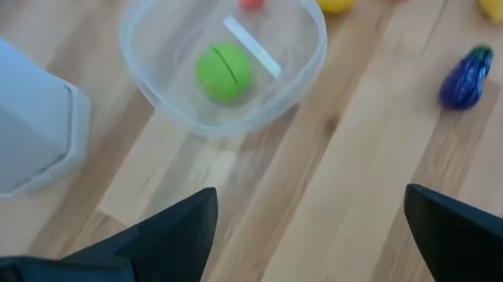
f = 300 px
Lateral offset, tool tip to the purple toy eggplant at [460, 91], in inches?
Right: 6.1 inches
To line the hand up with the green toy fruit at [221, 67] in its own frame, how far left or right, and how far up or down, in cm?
Left: 6.5 centimeters and up: 3.3 centimeters
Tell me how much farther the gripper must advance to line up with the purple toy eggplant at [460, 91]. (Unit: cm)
18.0 centimeters
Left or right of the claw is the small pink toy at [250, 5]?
Left
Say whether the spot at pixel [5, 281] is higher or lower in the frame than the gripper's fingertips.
Lower
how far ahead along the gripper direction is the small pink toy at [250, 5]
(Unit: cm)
24.2 centimeters
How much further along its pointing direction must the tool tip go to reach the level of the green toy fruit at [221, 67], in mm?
175 millimeters
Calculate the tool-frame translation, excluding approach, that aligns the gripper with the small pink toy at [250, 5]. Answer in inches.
Left: 1.8 inches and up: 3.6 inches
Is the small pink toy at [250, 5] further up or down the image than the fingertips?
Up
